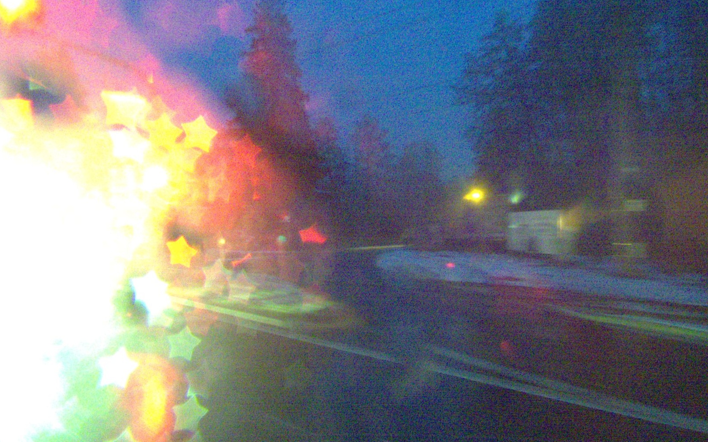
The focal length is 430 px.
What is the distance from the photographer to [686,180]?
16.3m

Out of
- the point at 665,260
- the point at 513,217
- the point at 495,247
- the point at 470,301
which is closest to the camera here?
the point at 470,301

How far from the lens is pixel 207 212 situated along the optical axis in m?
40.3

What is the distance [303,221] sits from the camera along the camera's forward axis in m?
38.5

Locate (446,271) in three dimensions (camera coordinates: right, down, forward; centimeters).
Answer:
(320, 170, 1527)

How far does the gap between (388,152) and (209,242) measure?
39.9m

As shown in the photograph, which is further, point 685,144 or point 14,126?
point 14,126

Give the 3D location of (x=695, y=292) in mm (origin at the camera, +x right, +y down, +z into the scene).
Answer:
(8270, 1703, 10962)

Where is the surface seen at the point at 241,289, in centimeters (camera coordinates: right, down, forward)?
(-265, 155, 1002)

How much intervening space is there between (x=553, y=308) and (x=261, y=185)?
3277 cm

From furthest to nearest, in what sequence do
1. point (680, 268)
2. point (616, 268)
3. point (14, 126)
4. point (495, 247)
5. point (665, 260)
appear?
1. point (14, 126)
2. point (495, 247)
3. point (665, 260)
4. point (616, 268)
5. point (680, 268)

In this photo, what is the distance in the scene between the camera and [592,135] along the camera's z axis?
87.3 ft

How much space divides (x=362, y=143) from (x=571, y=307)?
64646 millimetres

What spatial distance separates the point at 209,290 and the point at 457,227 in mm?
17276

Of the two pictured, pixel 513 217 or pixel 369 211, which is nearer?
pixel 513 217

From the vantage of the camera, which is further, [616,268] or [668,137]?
[668,137]

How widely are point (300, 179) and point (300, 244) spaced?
6061 millimetres

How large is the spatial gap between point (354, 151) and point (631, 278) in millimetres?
63584

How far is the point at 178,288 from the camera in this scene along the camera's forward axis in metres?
10.2

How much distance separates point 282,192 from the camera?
135ft

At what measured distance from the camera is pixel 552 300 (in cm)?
975

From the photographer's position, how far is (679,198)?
1695 centimetres

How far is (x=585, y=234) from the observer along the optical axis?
52.8 feet
